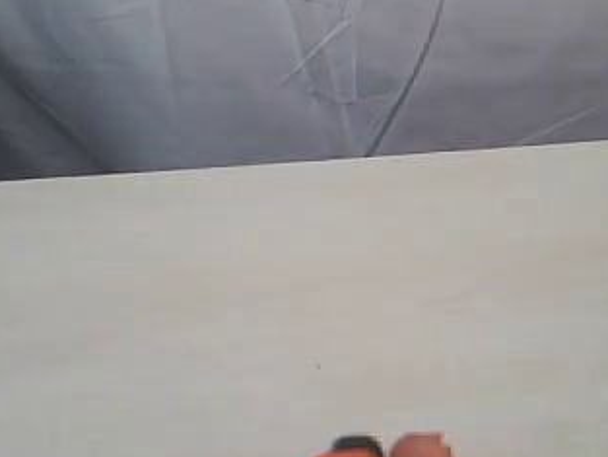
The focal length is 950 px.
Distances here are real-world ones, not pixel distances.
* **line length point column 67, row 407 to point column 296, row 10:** 45.6 centimetres
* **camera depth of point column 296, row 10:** 81.1 centimetres
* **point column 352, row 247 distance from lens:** 58.2 centimetres
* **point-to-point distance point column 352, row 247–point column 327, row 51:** 29.6 centimetres
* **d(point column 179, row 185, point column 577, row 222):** 27.4 centimetres
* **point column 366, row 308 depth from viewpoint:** 51.7 centimetres
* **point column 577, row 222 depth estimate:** 59.7 centimetres
